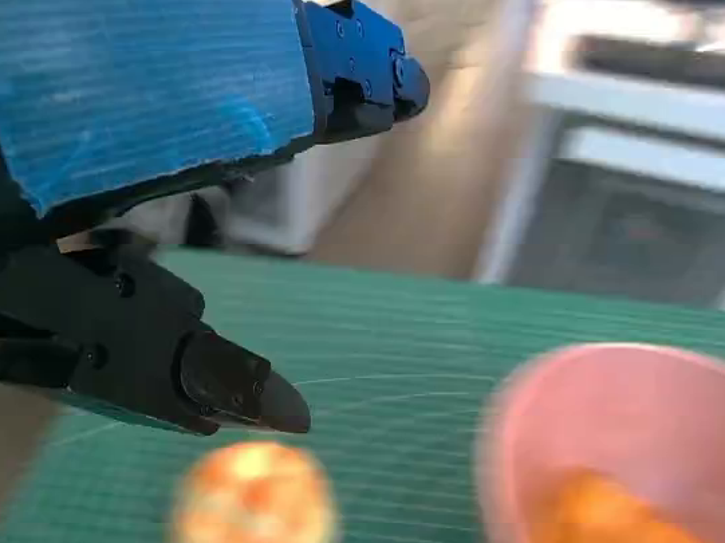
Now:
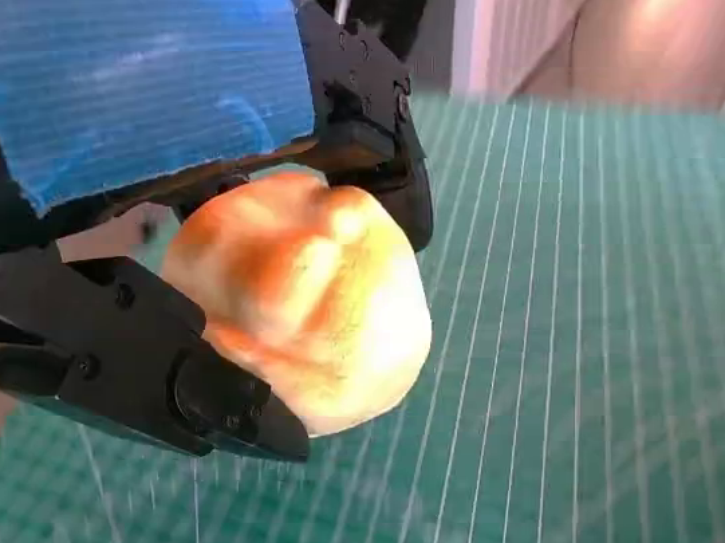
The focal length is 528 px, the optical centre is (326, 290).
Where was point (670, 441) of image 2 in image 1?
[447, 511]
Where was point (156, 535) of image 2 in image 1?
out of view
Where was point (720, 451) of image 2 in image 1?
[471, 513]
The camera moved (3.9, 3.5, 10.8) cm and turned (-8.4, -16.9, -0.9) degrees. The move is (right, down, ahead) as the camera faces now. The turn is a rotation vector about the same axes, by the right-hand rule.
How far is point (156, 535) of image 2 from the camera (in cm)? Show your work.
Match in image 1: out of view, so can't triangulate
Depth ≈ 16.3 cm
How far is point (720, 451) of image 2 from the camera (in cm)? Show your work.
Match in image 1: (471, 513)
Lens distortion: small
With the camera's turn undone = (471, 513) rotated by (8.4, 16.9, 0.9) degrees = (642, 453)
Parallax in x = 642 − 720 = -78 px
Pixels from centre = 642 − 326 = 316 px
Depth = (focal length × move right − pixels from centre × move ahead) ÷ parallax = (528 × 3.9 − 316 × 10.8) ÷ (-78) = (2059.2 − 3412.8) ÷ (-78) = -1353.6 ÷ (-78) = 17.4 cm
